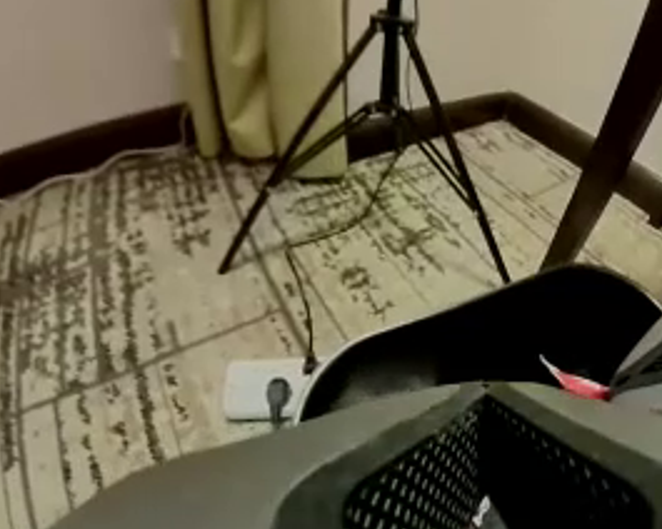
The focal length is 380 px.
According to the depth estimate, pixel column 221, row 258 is 0.710 m from the camera.
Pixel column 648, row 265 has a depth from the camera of 0.579 m.
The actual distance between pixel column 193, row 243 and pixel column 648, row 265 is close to 0.891 m.
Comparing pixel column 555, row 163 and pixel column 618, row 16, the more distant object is pixel column 555, row 163.
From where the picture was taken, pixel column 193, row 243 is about 0.742 m away.
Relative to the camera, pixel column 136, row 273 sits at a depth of 0.702 m.
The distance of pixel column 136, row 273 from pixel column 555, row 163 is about 0.977 m.
